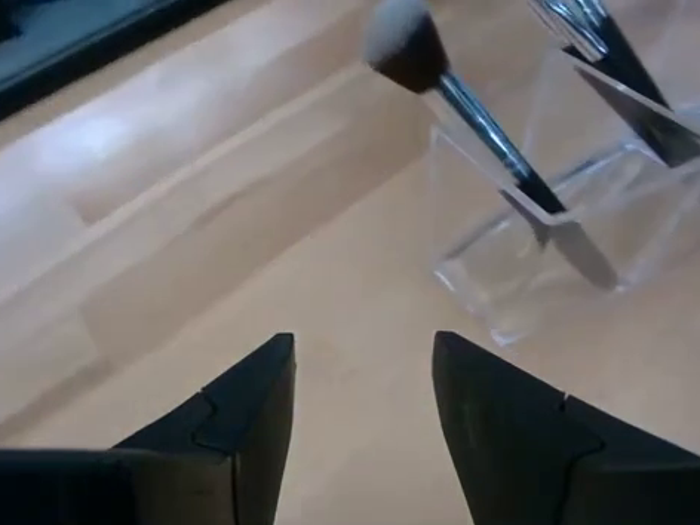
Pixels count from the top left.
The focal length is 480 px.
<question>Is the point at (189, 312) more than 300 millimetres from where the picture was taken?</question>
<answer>No</answer>
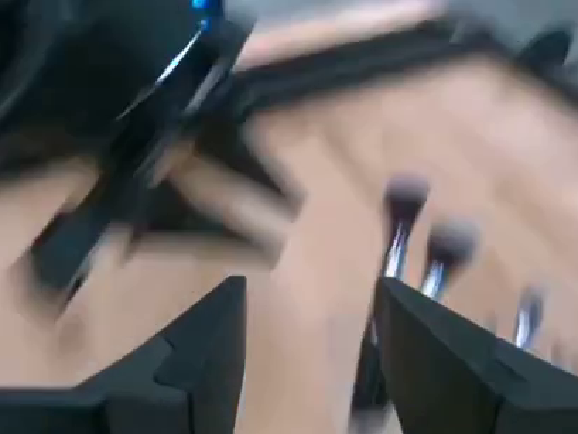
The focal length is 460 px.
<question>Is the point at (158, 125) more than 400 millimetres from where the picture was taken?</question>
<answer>No</answer>
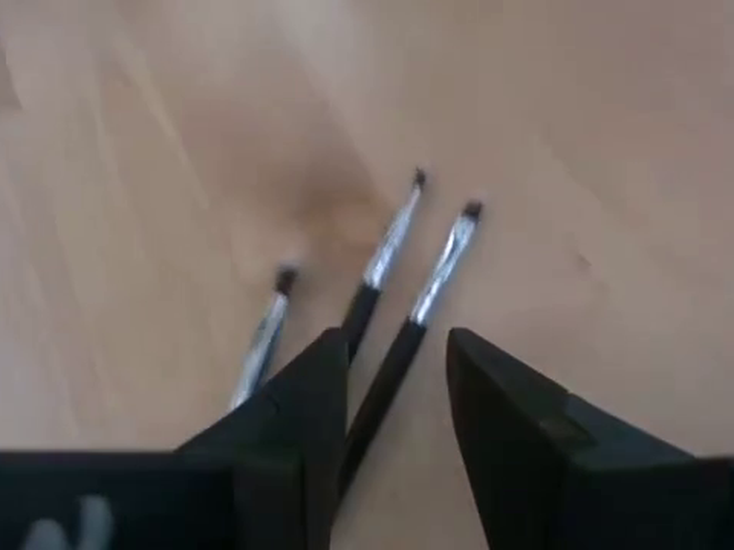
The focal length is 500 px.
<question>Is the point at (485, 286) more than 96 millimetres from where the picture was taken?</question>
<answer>Yes</answer>
